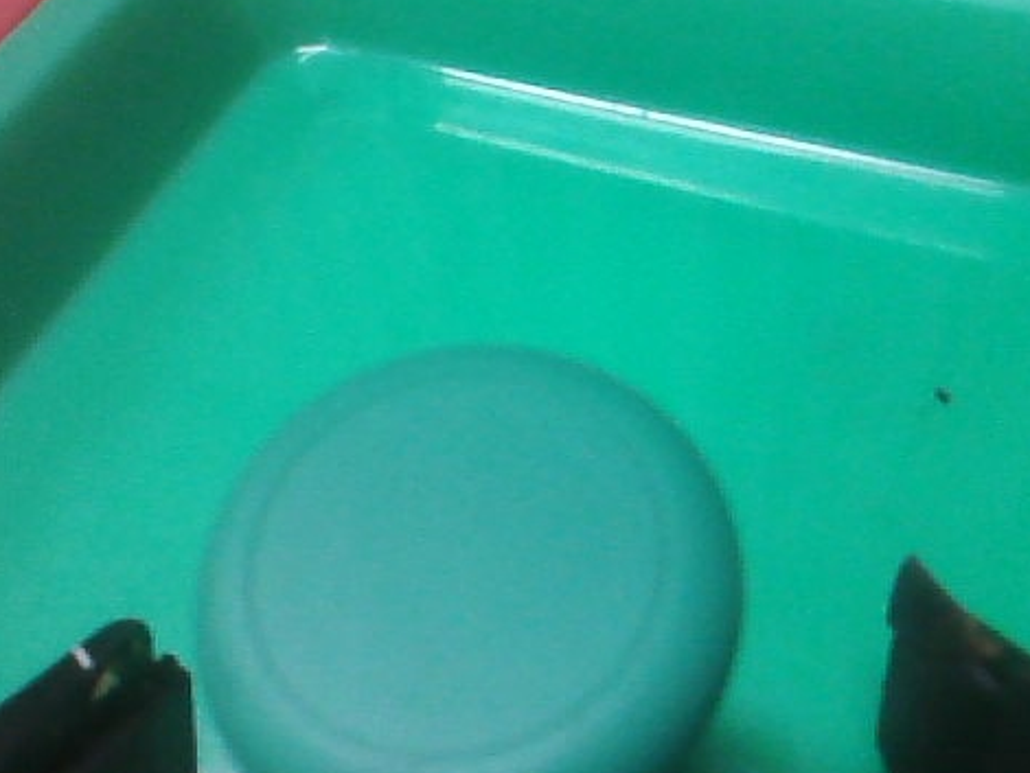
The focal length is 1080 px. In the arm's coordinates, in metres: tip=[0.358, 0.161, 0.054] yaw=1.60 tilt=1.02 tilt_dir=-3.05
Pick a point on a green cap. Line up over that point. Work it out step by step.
Green cap: pixel (467, 596)
Going straight down, the gripper lands at: (533, 691)
Offset right in the image ≈ 0.000 m
Offset up in the image ≈ -0.013 m (measured parallel to the ground, though from here the point appears above the landing spot)
Image right, in the arm's axes = (cos(yaw), sin(yaw)) = (cos(1.60), sin(1.60)) = (-0.029, 1.000)
Image up, in the arm's axes = (-sin(yaw), cos(yaw)) = (-1.000, -0.029)
Move = offset right × image right + offset up × image up = 0.000 × (-0.029, 1.000) + (-0.013) × (-1.000, -0.029) = (0.013, 0.000) m
Target = tip + move = (0.358, 0.161) + (0.013, 0.000) = (0.371, 0.161) m
Length of the move = √(0.013² + 0.000²) = 0.013 m
Lined up already (within 0.02 m)? 0.013 < 0.02, so yes
